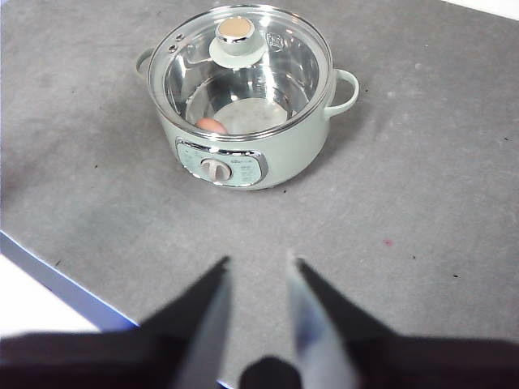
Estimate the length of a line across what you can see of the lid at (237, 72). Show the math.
Real span: about 23.8 cm
Edges: (148, 72), (331, 72)
Span in the image = 331 - 148 = 183 px
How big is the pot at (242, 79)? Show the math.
Real span: about 24.8 cm
Edges: (172, 148), (323, 37)
Span in the image = sqrt((323 - 172)^2 + (148 - 37)^2) = 187 px
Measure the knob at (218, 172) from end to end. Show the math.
Real span: about 4.0 cm
Edges: (205, 159), (226, 180)
Span in the image = sqrt((226 - 205)^2 + (180 - 159)^2) = 30 px
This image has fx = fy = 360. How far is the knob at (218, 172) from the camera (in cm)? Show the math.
Distance = focal length * real span / span in the image = 360 * 4.0 / 30 = 48.0 cm
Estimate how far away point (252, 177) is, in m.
0.470
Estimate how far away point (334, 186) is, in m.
0.535
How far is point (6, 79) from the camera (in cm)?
68.3
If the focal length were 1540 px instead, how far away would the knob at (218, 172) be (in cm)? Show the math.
Distance = focal length * real span / span in the image = 1540 * 4.0 / 30 = 205.3 cm
